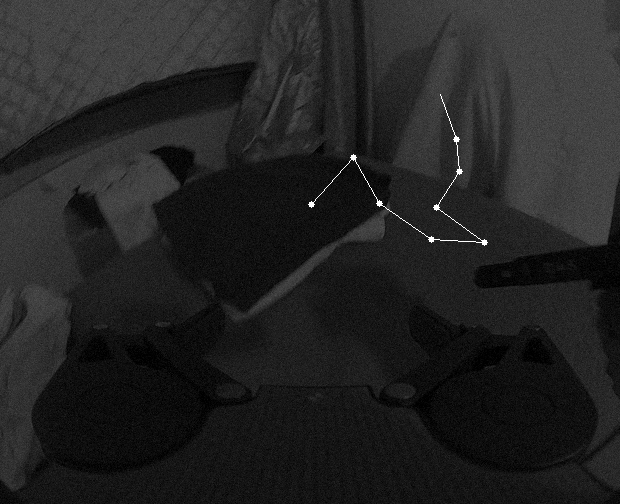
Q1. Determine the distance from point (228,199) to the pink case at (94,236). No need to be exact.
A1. 37 cm

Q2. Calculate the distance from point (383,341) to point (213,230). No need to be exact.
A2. 30 cm

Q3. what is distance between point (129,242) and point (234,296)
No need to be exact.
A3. 40 cm

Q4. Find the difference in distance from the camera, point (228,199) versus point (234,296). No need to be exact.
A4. 9 cm

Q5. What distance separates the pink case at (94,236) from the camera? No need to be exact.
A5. 53 cm

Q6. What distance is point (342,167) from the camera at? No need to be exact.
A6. 56 cm

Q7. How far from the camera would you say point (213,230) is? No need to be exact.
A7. 43 cm

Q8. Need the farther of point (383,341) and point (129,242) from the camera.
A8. point (129,242)

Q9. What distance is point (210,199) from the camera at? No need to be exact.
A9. 46 cm

